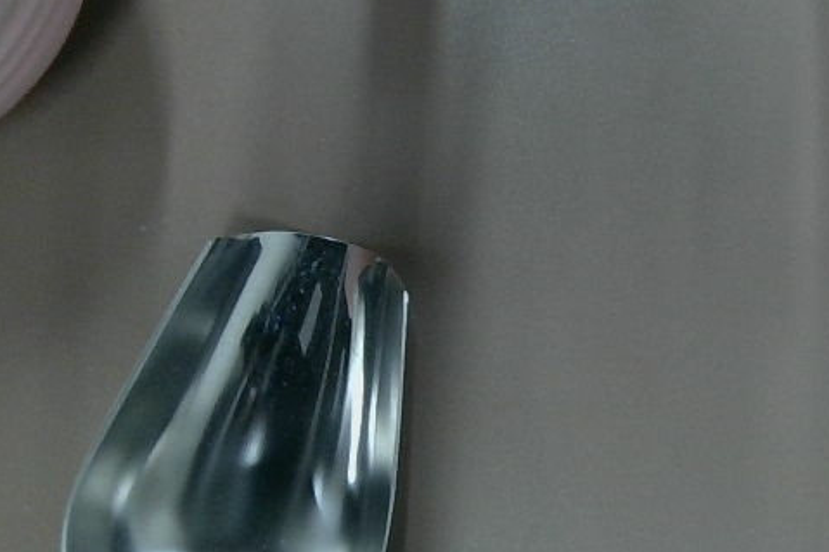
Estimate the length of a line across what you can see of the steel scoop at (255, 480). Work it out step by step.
Physical size: about 9.7 cm
Edges: (114, 410), (385, 546)
Apparent size = sqrt((385 - 114)^2 + (546 - 410)^2) = 303 px
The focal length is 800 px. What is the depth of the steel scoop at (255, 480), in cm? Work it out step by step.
Depth = focal length * physical size / apparent size = 800 * 9.7 / 303 = 25.6 cm
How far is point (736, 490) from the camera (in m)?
0.284
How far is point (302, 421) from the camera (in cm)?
26.6
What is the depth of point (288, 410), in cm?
26.5
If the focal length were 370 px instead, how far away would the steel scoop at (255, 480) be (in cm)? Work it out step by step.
Depth = focal length * physical size / apparent size = 370 * 9.7 / 303 = 11.8 cm
